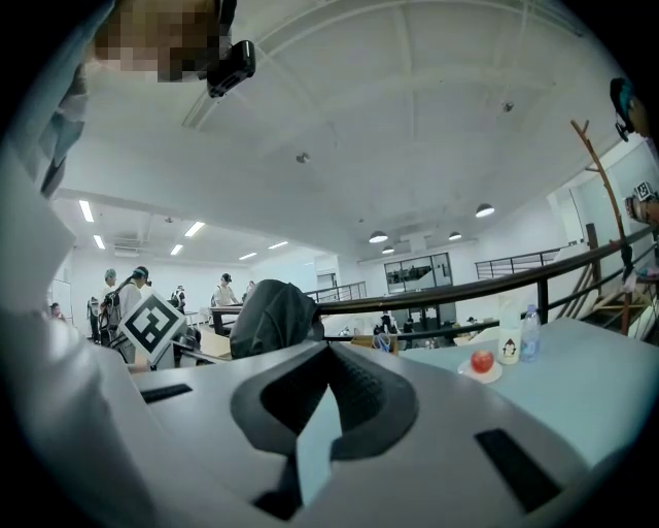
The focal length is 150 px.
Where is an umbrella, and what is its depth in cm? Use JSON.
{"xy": [274, 318], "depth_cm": 19.4}
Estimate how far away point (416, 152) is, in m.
2.530
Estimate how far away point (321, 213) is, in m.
4.099
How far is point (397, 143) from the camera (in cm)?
238.4
